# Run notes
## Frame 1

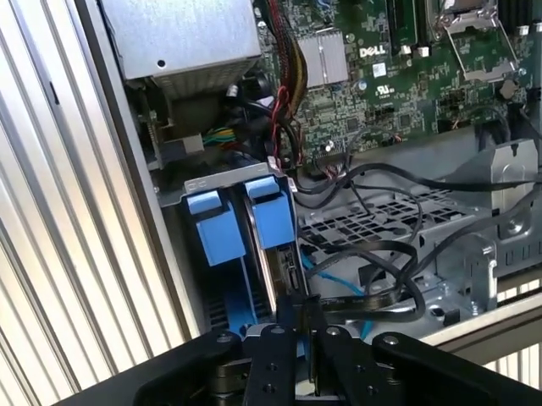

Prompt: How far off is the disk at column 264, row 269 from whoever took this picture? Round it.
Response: 20 cm

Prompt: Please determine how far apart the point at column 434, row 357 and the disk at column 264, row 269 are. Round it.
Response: 12 cm

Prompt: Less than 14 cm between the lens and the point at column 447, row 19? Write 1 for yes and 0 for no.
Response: 0

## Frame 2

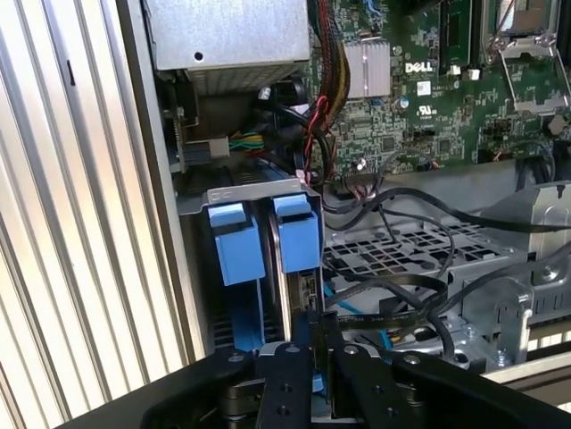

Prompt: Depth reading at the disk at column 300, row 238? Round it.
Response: 18 cm

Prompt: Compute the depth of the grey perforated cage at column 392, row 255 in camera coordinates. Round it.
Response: 30 cm

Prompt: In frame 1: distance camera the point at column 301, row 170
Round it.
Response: 33 cm

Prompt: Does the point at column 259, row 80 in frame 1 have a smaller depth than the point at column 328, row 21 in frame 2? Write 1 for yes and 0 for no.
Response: 0

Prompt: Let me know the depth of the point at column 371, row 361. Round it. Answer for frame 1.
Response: 9 cm

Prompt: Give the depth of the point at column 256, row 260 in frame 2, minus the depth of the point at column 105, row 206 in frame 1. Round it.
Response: -14 cm

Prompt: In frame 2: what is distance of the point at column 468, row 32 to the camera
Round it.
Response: 28 cm

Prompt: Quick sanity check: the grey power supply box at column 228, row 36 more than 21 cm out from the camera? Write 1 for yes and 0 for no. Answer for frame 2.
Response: 0

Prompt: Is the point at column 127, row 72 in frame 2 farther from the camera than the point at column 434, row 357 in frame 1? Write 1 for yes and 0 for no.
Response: 1

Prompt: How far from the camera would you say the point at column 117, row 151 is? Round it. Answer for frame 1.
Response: 31 cm

